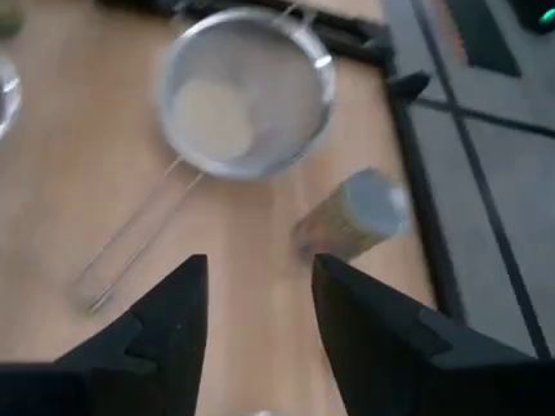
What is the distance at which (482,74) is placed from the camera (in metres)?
2.772

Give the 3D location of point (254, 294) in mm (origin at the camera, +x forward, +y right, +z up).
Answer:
(403, -23, -83)

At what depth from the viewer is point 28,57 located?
0.424 m

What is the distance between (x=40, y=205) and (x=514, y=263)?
83.18 inches

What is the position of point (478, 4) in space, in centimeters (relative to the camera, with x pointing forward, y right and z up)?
(324.4, 146.1, 149.6)

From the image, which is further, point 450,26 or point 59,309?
point 450,26

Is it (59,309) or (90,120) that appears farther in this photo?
(90,120)

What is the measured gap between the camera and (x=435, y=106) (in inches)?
94.71

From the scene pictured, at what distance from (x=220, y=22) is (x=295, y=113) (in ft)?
0.426

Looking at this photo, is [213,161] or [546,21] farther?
[546,21]

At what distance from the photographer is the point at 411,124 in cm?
61.6

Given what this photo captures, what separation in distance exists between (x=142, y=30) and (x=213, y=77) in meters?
0.131

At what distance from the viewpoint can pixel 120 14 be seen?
1.666 feet

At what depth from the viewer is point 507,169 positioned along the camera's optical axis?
2.360m

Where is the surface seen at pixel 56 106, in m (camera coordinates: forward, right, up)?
(0.409, -0.231, 0.107)

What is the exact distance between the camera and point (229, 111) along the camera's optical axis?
1.535 feet

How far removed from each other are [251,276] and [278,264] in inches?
1.33

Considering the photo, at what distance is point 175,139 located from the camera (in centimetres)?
40.5

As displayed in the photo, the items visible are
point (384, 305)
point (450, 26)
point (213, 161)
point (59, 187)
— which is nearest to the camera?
point (384, 305)

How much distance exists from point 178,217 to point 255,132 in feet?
0.438

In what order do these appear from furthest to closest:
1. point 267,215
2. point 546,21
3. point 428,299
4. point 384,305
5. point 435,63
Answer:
point 546,21
point 435,63
point 428,299
point 267,215
point 384,305

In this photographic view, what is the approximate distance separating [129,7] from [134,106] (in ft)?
0.543

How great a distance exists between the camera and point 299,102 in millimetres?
464
